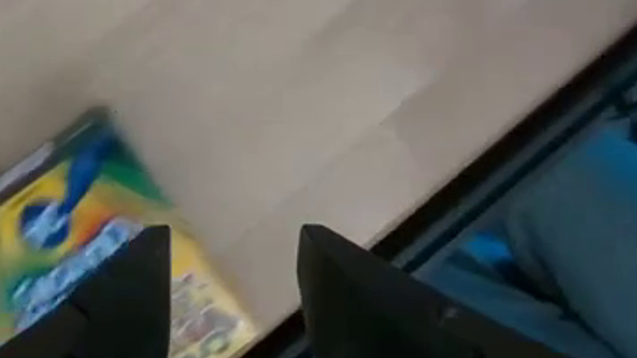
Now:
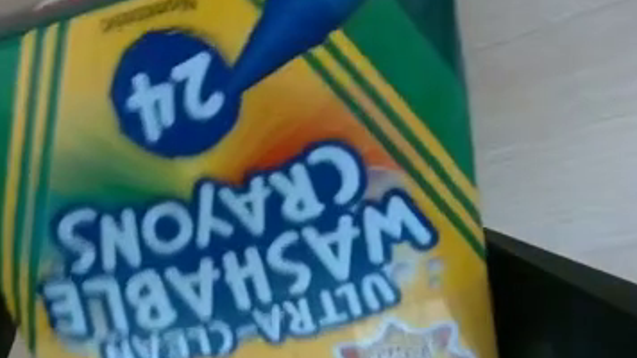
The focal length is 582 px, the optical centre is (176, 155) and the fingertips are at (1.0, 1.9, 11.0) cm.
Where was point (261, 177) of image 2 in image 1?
[89, 243]
